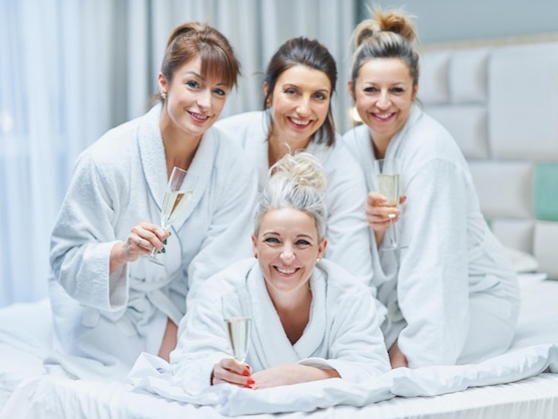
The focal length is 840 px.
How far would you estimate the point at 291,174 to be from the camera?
7.53 ft

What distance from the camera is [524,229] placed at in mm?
3678

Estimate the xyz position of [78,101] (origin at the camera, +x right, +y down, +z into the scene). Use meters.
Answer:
(-0.91, -0.49, 3.81)

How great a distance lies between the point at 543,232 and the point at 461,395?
1.78m

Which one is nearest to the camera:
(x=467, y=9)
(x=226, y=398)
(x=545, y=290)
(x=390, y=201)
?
(x=226, y=398)

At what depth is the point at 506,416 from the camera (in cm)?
197

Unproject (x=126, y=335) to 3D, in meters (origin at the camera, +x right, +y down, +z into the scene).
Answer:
(-0.45, 0.38, 2.52)

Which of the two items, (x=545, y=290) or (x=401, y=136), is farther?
(x=545, y=290)

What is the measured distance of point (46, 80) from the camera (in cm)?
372

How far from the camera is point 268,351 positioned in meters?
2.19

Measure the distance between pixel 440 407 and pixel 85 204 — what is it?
3.71ft

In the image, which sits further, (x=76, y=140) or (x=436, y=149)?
(x=76, y=140)

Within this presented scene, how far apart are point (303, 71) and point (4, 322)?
1.27 metres

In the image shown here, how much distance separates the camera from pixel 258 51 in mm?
4440

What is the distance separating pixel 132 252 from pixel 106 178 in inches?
11.2

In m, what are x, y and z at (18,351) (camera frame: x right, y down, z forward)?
(-0.78, 0.42, 2.51)

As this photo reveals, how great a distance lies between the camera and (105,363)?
2460 mm

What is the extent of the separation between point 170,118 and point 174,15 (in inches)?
68.4

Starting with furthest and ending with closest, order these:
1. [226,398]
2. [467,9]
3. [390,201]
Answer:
1. [467,9]
2. [390,201]
3. [226,398]

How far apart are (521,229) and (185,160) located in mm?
1782

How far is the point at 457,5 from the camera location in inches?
163

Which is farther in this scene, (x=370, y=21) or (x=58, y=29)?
(x=58, y=29)

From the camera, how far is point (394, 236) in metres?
2.52
